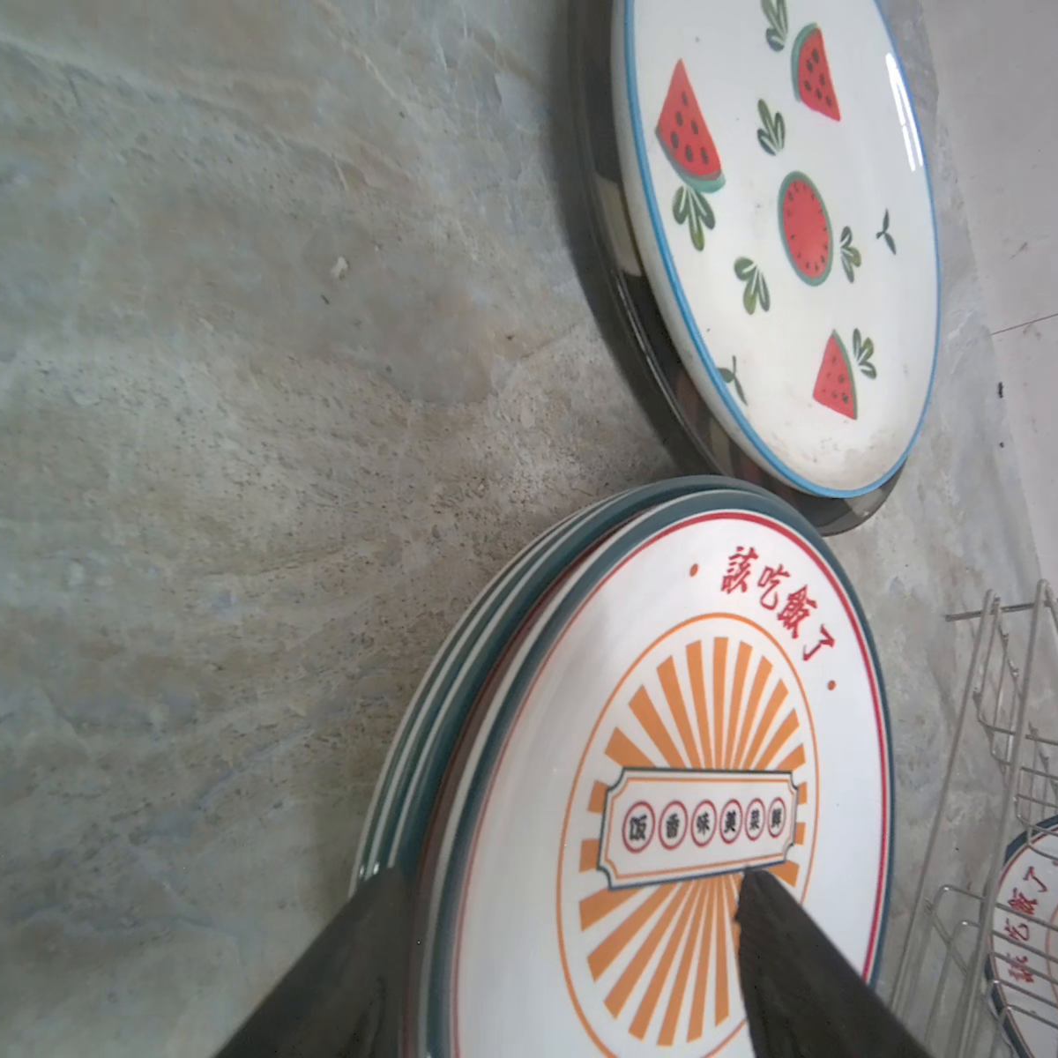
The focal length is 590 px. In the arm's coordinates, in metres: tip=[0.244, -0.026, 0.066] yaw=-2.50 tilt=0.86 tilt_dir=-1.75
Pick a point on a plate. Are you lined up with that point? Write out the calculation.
Plate: at (778, 200)
Where the gripper would land if it went straight down: (490, 864)
Offset right in the image ≈ 0.134 m
Offset up in the image ≈ 0.187 m
Image right, in the arm's axes = (cos(yaw), sin(yaw)) = (cos(-2.50), sin(-2.50)) = (-0.801, -0.598)
Image up, in the arm's axes = (-sin(yaw), cos(yaw)) = (0.598, -0.801)
Move = offset right × image right + offset up × image up = 0.134 × (-0.801, -0.598) + 0.187 × (0.598, -0.801) = (0.004, -0.230) m
Goal = tip + move = (0.244, -0.026) + (0.004, -0.230) = (0.248, -0.256) m
Distance to move = √(0.004² + (-0.230)²) = 0.230 m
Lined up (within 0.02 m)? 0.230 ≥ 0.02, so no
